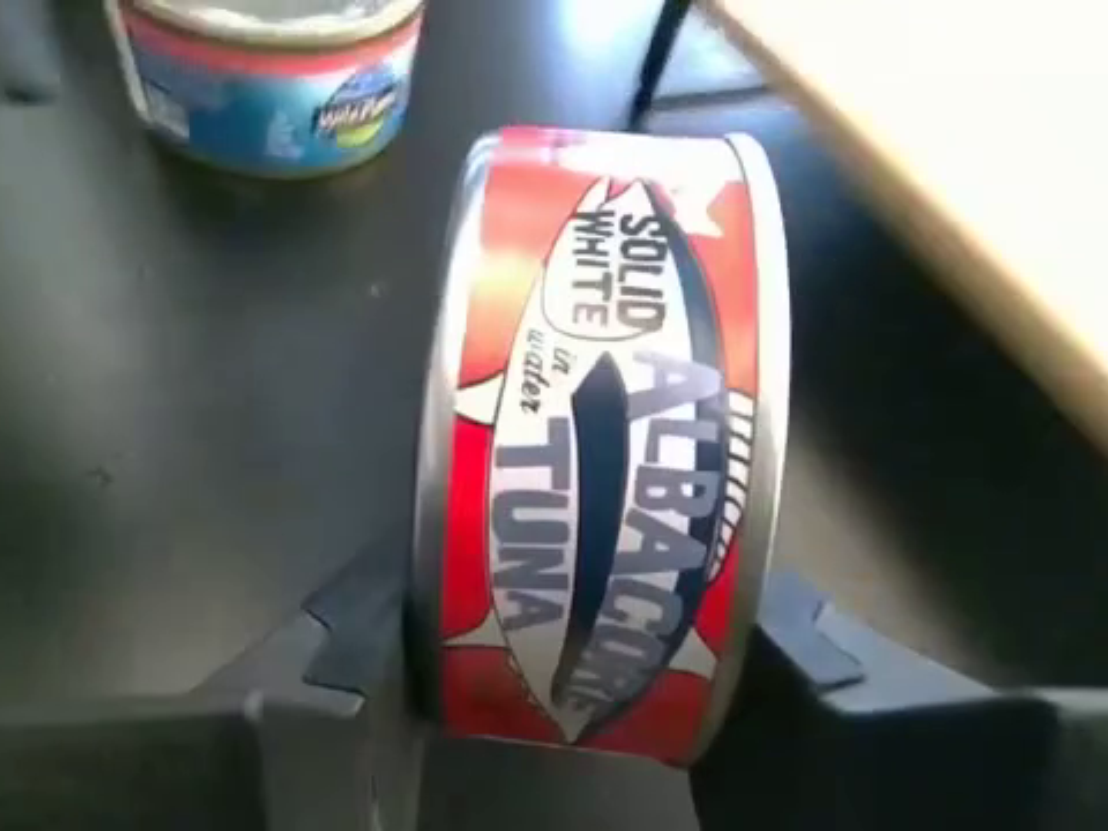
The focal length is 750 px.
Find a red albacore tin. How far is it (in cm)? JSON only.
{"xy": [608, 391], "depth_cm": 6.9}
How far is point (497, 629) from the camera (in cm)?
7.2
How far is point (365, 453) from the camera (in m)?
0.16
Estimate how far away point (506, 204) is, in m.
0.08
